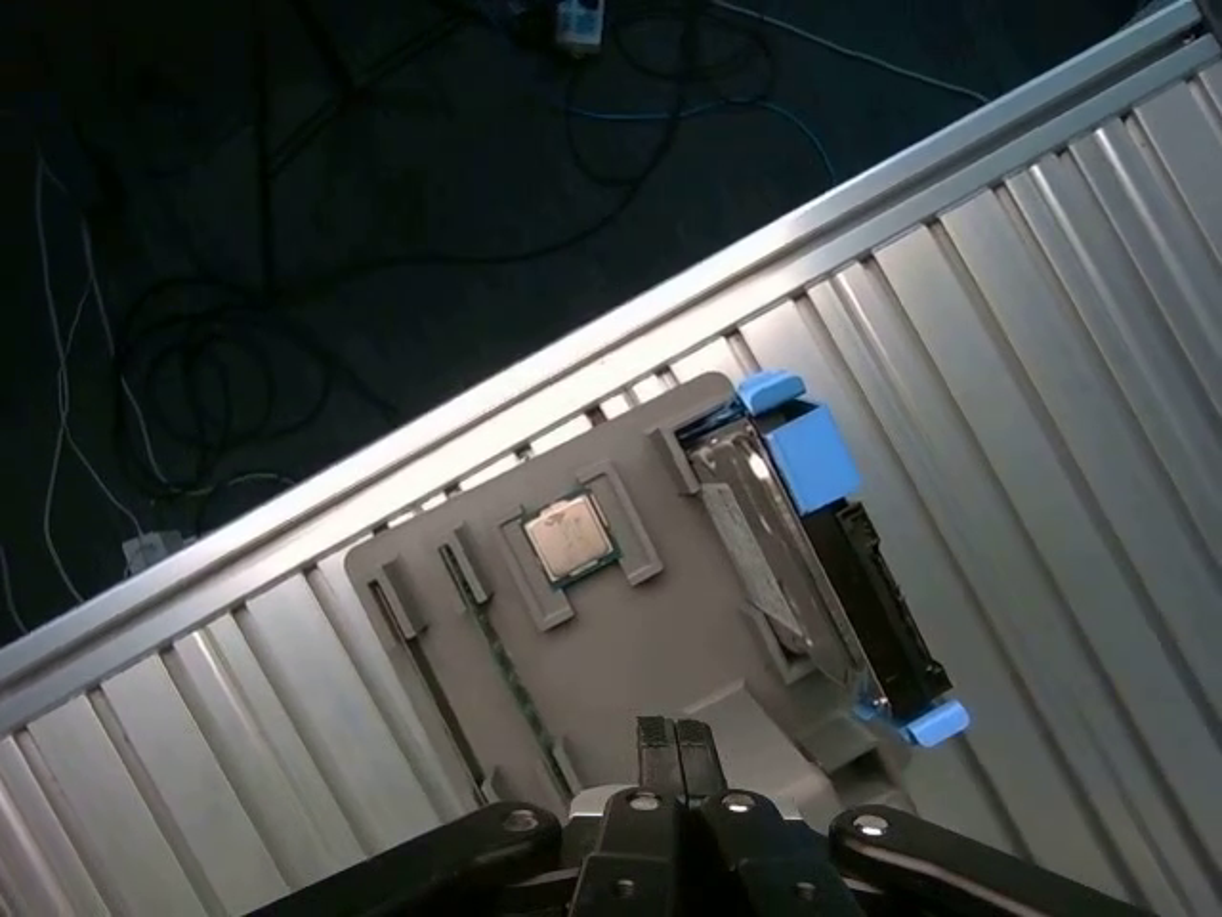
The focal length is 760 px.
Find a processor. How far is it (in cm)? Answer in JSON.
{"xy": [558, 541], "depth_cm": 35.2}
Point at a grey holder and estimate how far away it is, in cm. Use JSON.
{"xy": [631, 660], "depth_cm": 36.2}
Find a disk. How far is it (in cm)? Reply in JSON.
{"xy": [825, 575], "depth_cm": 22.1}
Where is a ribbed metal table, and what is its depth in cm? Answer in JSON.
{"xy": [1070, 383], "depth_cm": 38.1}
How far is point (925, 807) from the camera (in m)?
0.37
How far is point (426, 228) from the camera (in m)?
1.18
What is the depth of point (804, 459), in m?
0.22
